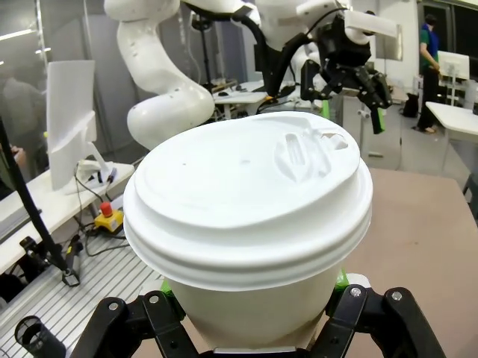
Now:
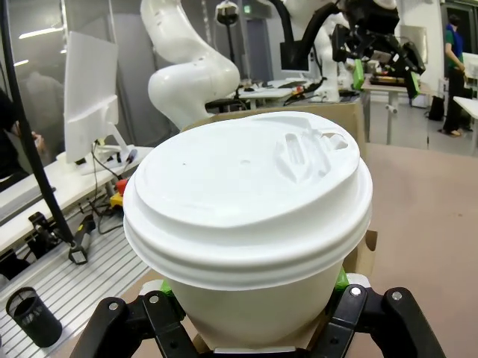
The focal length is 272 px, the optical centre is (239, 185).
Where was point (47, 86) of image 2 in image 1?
[23, 91]
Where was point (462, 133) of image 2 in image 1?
[436, 129]
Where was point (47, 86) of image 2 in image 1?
[23, 90]
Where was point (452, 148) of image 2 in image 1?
[426, 146]
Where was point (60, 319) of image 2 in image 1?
[62, 340]
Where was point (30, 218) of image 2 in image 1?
[21, 244]
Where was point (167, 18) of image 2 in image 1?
[143, 49]
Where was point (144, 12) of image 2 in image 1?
[120, 40]
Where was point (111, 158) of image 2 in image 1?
[92, 177]
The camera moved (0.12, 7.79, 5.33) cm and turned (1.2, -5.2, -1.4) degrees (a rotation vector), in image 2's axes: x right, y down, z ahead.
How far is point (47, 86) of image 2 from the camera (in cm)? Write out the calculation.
Match in image 1: (23, 90)
Lens distortion: too large to triangulate
Estimated depth ≈ 208.1 cm
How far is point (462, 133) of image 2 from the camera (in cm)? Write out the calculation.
Match in image 1: (436, 129)
Lens distortion: too large to triangulate
Estimated depth ≈ 300.8 cm
